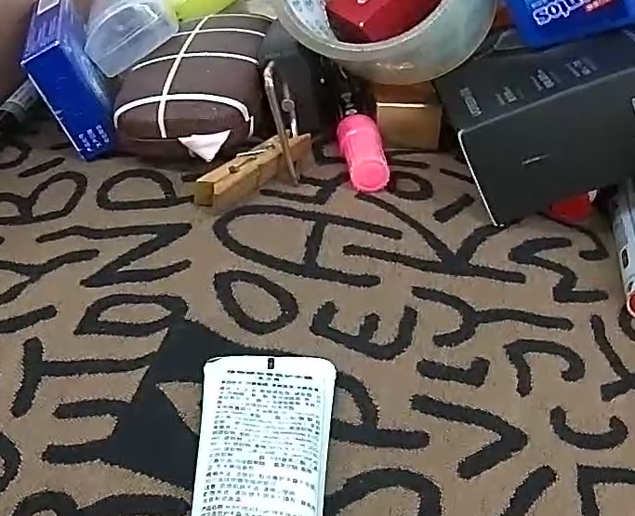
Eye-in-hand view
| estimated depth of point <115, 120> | 27.6 centimetres |
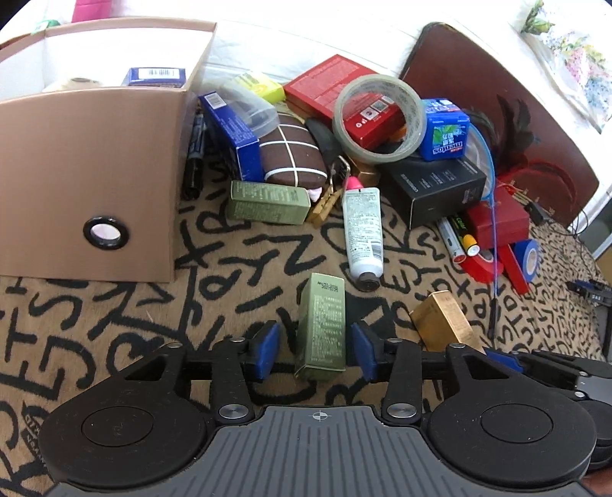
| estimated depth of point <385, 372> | 9.6 centimetres |
